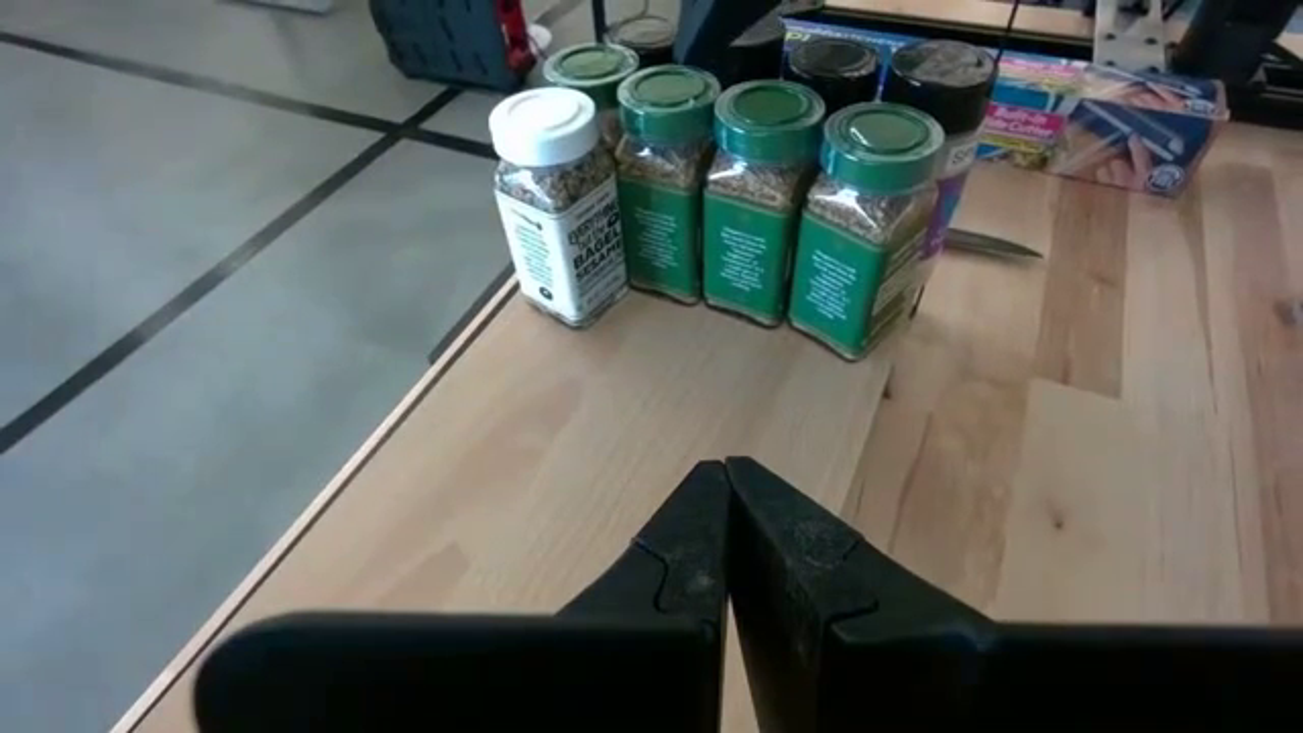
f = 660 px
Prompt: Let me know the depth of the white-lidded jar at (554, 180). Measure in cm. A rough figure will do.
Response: Around 27 cm.

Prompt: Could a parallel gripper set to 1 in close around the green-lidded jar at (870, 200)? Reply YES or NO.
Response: NO

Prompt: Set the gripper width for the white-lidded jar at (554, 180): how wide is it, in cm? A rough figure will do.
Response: About 5 cm, judging by the image.

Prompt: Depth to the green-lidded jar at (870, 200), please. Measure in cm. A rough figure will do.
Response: 25 cm or so.

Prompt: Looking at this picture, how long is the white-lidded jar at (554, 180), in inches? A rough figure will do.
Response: close to 4 in

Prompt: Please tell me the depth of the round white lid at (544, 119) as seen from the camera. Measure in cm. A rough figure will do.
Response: Its depth is about 27 cm.

